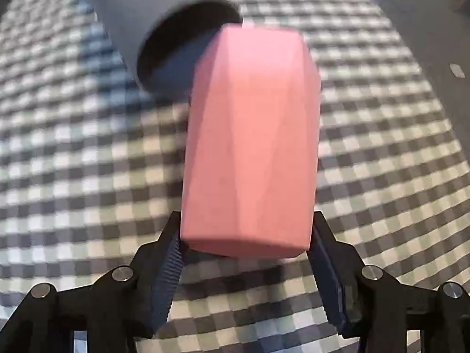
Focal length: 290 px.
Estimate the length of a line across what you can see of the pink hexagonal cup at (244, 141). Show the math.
Physical span ~ 5.0 cm
Endpoints: (187, 137), (317, 147)
Span in the image = sqrt((317 - 187)**2 + (147 - 137)**2) = 130 px
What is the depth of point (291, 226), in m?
0.10
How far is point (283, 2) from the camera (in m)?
0.23
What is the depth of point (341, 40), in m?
0.22
